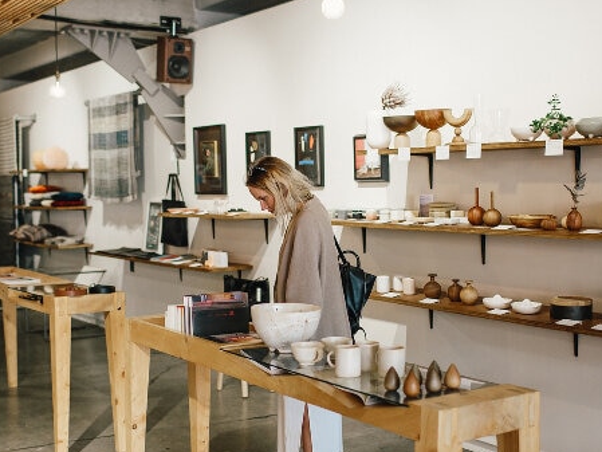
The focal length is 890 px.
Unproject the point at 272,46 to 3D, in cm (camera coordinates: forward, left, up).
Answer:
(720, 23, 145)

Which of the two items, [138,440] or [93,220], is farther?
[93,220]

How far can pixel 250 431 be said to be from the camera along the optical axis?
5.72 meters

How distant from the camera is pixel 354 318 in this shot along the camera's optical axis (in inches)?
168

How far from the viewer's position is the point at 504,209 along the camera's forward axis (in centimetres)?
522

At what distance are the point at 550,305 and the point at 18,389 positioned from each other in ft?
14.1

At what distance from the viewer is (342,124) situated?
643 centimetres

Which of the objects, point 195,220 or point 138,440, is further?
point 195,220

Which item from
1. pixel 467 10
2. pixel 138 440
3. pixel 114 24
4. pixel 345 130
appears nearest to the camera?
pixel 138 440

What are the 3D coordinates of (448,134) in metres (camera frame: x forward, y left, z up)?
(5.56, -0.92, 0.57)

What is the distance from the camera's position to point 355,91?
6301 mm

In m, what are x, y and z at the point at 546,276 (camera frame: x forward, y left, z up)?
(4.98, -1.38, -0.29)

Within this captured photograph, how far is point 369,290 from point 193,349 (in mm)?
936

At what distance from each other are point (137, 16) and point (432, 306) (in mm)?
4357

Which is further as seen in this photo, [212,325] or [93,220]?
[93,220]

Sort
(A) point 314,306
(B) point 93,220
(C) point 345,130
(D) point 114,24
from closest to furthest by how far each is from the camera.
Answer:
(A) point 314,306, (C) point 345,130, (D) point 114,24, (B) point 93,220

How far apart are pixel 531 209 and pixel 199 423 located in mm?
2207

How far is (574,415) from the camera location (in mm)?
4797

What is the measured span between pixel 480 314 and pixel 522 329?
0.35 m

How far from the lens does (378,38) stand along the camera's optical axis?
6063mm

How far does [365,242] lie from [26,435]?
2.61 metres

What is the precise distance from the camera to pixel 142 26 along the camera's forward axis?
329 inches

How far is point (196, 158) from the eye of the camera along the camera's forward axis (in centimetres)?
831
